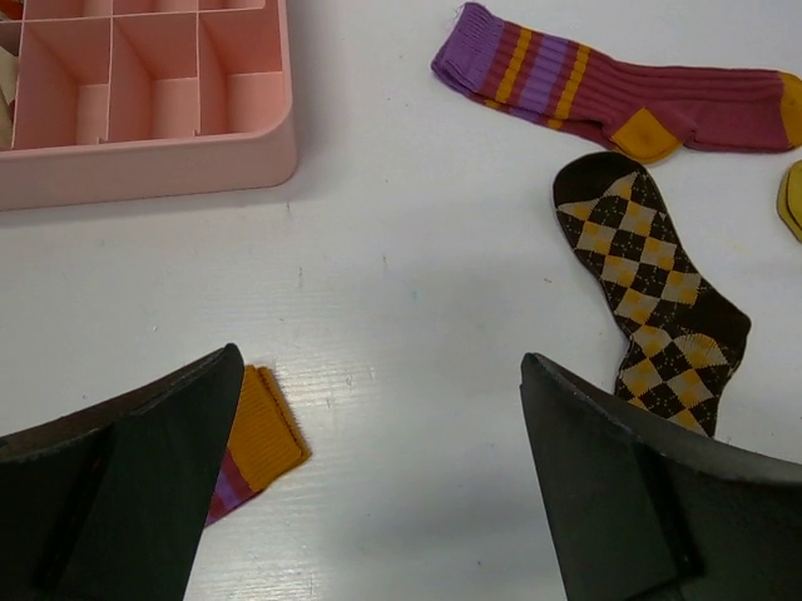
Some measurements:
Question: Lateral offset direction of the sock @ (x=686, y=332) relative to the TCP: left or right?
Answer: right

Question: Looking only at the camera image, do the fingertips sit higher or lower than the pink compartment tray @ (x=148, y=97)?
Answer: lower

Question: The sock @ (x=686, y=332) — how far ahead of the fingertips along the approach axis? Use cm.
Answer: 13.1 cm

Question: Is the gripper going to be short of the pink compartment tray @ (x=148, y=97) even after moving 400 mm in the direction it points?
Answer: nope

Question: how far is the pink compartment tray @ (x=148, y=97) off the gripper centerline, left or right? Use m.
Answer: left by 0.197 m

